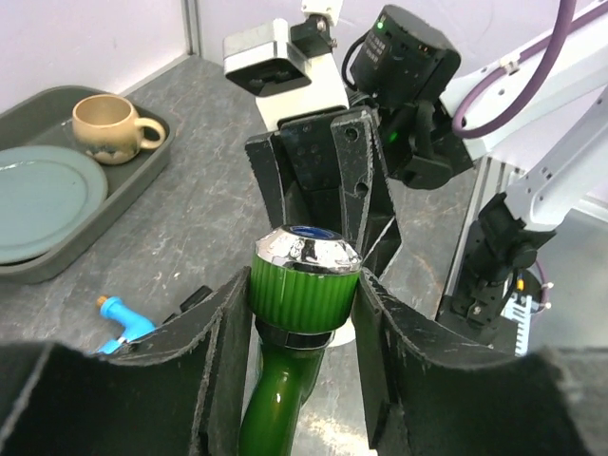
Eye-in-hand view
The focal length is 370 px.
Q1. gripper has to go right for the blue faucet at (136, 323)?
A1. No

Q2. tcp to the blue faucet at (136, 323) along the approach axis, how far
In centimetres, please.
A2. About 11.5 cm

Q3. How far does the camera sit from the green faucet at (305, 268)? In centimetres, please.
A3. About 12.0 cm

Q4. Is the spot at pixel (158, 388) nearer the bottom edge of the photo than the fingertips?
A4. Yes

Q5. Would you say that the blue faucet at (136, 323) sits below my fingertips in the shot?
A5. Yes

